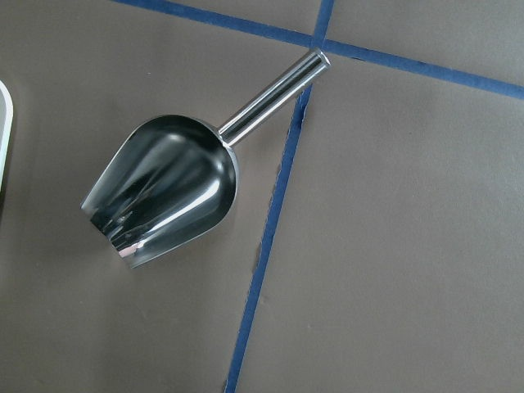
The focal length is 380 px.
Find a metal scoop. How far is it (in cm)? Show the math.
Location: (164, 192)
Endpoints: (107, 237), (321, 50)
Apparent size = √((321 − 107)² + (237 − 50)²) = 284 px
True size ≈ 23.1 cm
Distance from the camera = focal length × true size ÷ apparent size = 380 × 23.1 ÷ 284 = 30.9 cm
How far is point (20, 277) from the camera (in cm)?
35.2
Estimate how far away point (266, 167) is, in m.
0.330
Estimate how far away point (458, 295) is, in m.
0.337
